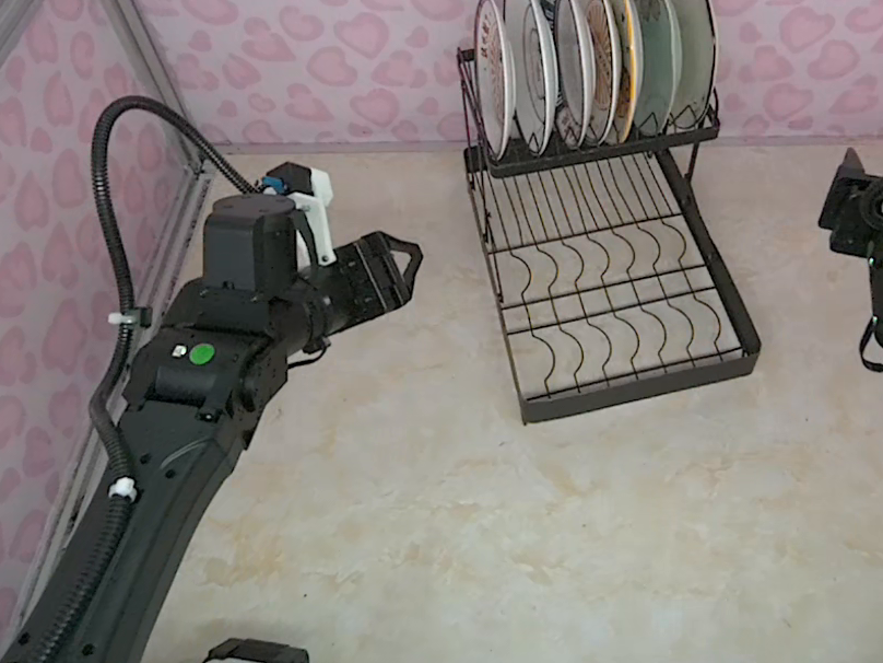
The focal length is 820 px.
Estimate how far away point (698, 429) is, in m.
0.948
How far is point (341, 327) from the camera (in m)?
0.672
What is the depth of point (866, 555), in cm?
85.5
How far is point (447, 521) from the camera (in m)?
0.879
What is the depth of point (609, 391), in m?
0.940
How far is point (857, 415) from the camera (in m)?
0.951
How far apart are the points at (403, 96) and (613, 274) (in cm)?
41.0
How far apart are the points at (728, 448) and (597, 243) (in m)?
0.310
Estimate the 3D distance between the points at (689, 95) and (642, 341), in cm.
29.8
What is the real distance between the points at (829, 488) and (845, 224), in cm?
37.8
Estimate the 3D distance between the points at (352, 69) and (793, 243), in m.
0.662
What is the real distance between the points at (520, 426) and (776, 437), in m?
0.295
